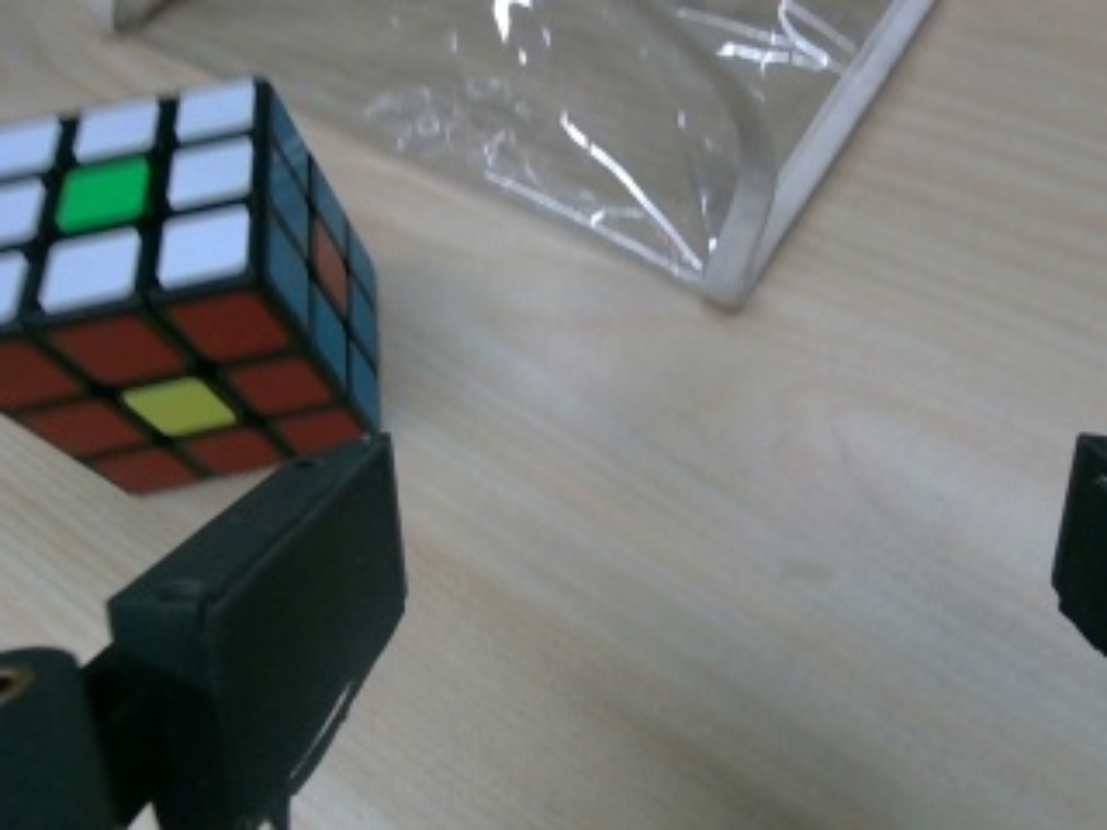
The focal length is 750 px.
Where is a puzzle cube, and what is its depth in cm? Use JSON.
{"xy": [157, 319], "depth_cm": 12.4}
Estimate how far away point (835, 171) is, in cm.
20.9
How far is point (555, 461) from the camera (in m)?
0.167
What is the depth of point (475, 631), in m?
0.148
